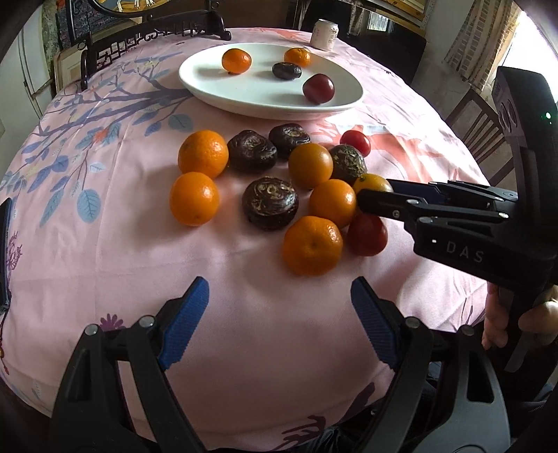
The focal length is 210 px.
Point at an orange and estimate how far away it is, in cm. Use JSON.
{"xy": [313, 244], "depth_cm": 12.1}
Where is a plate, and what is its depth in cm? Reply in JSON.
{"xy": [256, 93], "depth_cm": 23.3}
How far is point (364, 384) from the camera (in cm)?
9.9
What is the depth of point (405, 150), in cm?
22.8
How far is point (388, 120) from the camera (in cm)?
26.9
